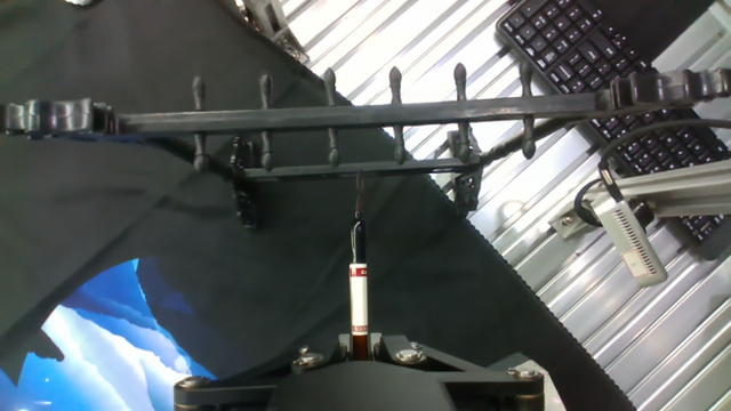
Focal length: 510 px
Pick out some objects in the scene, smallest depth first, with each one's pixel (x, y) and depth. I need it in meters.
- black rack: [184, 135]; 0.274 m
- black keyboard: [571, 46]; 0.622 m

